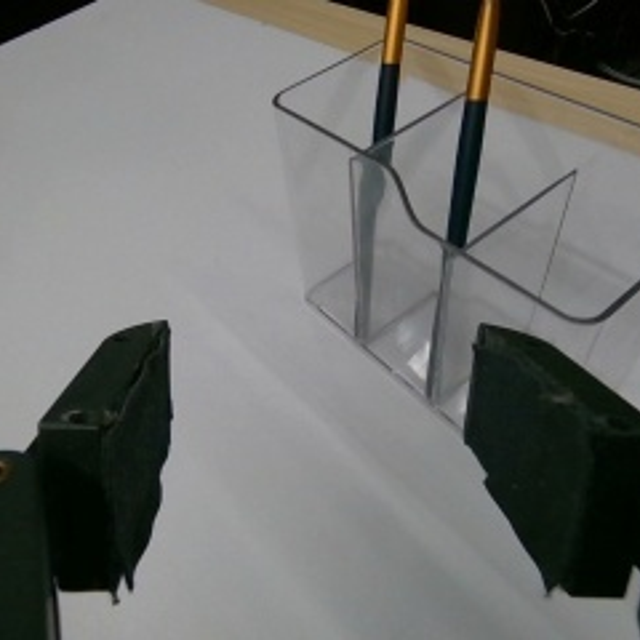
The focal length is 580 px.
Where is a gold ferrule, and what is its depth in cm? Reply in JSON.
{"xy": [486, 44], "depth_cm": 18.2}
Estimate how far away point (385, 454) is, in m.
0.218
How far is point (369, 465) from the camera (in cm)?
21.6
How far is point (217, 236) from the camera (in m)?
0.316
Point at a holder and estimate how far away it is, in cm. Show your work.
Position in the image: (598, 193)
Endpoints: (416, 391), (527, 86)
Span in the image = sqrt((527 - 416)^2 + (391 - 86)^2) = 325 px
Actual span ≈ 11.3 cm
Distance from the camera = focal length * actual span / span in the image = 580 * 11.3 / 325 = 20.2 cm
